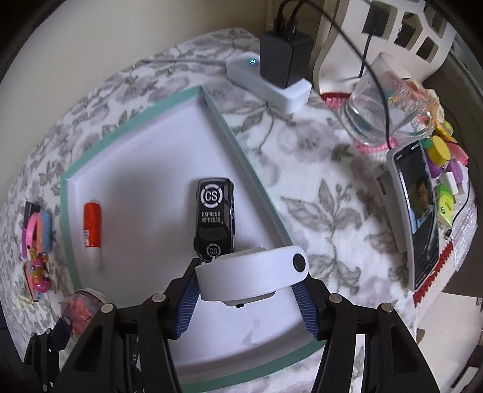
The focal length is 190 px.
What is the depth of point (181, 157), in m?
0.186
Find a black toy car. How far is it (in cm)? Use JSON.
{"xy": [215, 211], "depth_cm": 14.2}
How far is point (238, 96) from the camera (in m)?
0.207
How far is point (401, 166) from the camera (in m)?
0.121
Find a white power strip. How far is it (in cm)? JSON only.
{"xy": [270, 92], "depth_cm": 18.5}
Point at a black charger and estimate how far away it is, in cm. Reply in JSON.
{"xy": [285, 57], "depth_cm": 12.8}
